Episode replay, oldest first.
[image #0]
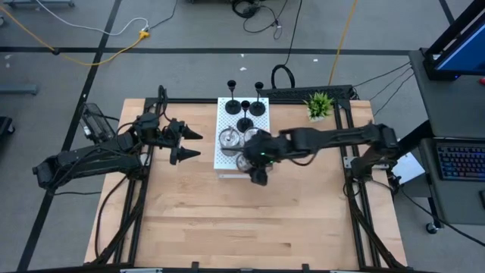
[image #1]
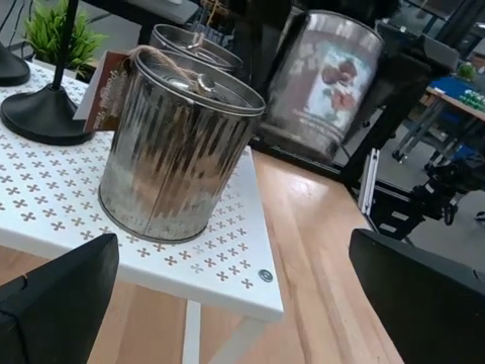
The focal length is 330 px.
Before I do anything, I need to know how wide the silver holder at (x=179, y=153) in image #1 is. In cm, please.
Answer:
Roughly 6.7 centimetres
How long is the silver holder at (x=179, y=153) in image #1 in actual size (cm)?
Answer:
Roughly 11.1 centimetres
